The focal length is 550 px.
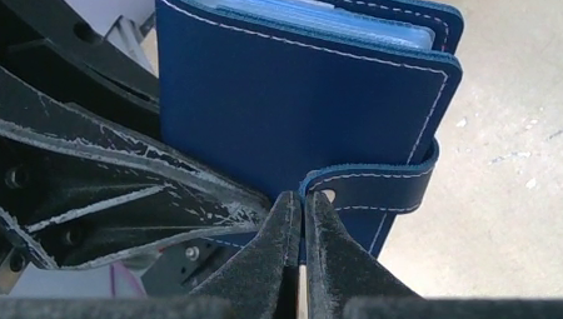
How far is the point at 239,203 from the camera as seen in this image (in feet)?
0.554

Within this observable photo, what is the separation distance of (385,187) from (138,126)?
81 mm

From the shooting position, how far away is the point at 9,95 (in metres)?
0.152

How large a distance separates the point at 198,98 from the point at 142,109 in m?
0.035

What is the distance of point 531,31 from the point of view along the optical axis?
39.7 centimetres

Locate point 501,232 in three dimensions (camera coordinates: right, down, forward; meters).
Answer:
(0.156, 0.051, 0.378)

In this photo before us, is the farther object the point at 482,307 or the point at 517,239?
the point at 517,239

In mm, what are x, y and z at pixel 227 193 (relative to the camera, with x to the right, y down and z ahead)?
(-16, 10, 167)

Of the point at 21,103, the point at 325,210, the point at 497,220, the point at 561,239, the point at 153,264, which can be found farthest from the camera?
the point at 153,264

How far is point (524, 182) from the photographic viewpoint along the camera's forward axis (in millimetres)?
376

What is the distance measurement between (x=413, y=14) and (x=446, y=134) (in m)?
0.309

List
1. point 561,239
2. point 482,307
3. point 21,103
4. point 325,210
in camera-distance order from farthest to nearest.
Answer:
point 561,239 > point 21,103 > point 325,210 > point 482,307

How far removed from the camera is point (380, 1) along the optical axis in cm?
13.1

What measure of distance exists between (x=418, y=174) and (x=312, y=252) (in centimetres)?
5.8

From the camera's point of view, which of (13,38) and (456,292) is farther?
(456,292)

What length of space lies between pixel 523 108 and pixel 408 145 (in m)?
0.286

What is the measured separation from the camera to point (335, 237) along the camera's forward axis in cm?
10.7

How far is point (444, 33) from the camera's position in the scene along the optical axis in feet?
0.427

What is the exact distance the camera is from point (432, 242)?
1.343 ft

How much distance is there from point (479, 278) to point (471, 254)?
0.059 feet

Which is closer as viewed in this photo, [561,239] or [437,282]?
[561,239]

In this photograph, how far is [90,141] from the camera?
15.7 cm

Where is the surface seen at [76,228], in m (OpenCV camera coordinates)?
(-0.069, 0.023, 0.189)
